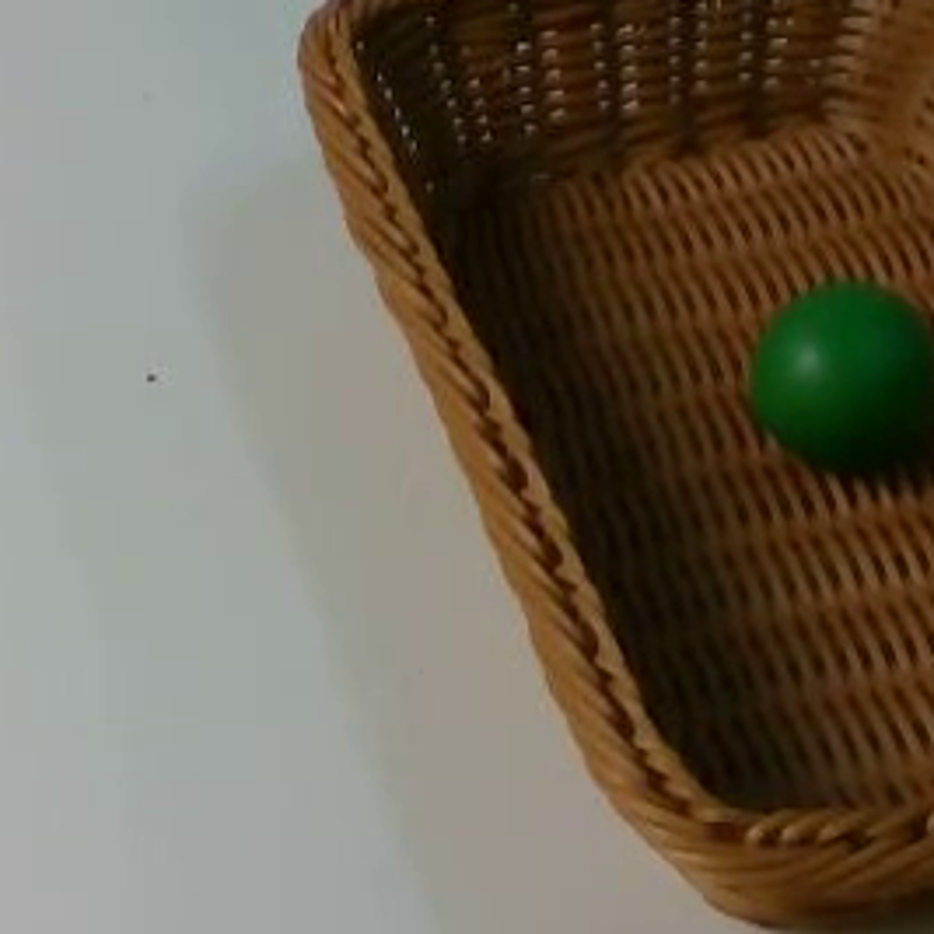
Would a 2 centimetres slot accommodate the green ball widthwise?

No

